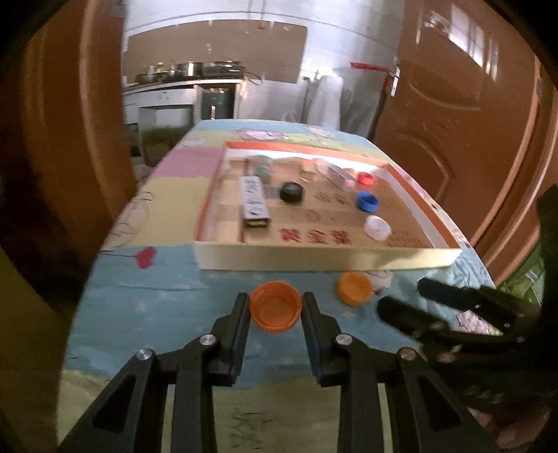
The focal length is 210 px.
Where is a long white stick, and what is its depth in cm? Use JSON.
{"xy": [254, 202], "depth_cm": 22.2}
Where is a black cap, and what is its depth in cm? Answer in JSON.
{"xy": [291, 192], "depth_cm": 24.3}
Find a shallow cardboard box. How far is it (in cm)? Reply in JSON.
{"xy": [314, 260], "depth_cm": 17.4}
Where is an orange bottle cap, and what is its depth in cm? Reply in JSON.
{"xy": [276, 311], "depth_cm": 11.7}
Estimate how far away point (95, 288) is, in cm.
13.5
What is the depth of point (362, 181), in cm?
32.1
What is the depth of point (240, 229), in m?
0.210
